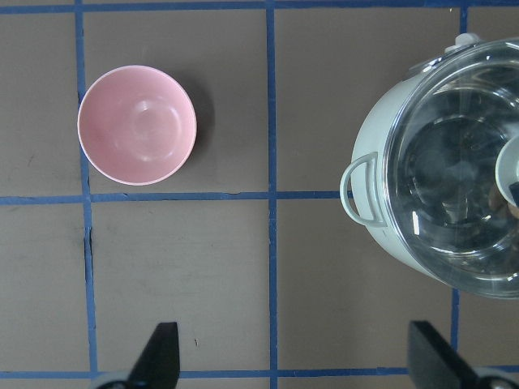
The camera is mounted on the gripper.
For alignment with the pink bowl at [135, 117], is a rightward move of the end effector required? No.
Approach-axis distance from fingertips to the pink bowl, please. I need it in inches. 12.7
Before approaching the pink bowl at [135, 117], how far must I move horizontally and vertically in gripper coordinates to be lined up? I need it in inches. 6.7 left, then 4.8 up
